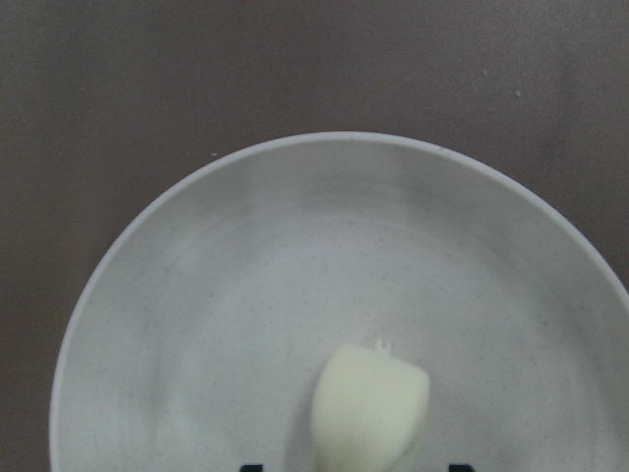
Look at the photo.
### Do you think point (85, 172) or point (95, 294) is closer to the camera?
point (95, 294)

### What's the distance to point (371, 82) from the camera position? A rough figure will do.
approx. 18 centimeters

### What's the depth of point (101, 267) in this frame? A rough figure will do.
approx. 16 centimeters

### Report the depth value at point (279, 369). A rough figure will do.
approx. 17 centimeters

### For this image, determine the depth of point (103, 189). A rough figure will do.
approx. 20 centimeters

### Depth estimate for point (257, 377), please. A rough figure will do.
approx. 17 centimeters

